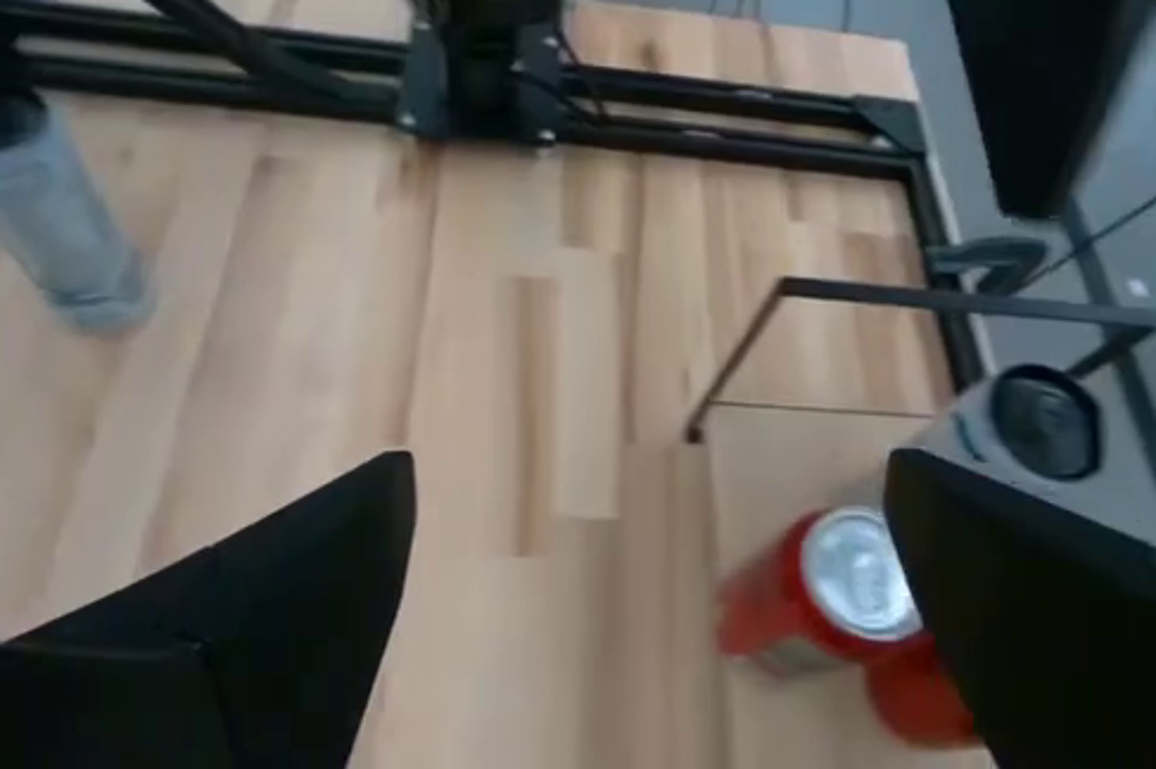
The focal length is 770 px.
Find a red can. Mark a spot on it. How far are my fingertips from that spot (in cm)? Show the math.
Where the fingertips would meet: at (662, 477), depth ~ 10.9 cm
Red can: at (817, 606), depth ~ 30.9 cm
Forward = object depth - fingertip depth = 30.9 - 10.9 = 20.0 cm
Right of the fingertips ~ 8.2 cm
Down from the fingertips ~ 8.6 cm
Straight-line distance = sqrt(forward**2 + right**2 + down**2) = sqrt(20.0**2 + 8.2**2 + 8.6**2) = 23.3 cm
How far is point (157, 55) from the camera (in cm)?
60.3
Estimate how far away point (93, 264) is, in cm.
44.3
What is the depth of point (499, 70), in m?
0.58
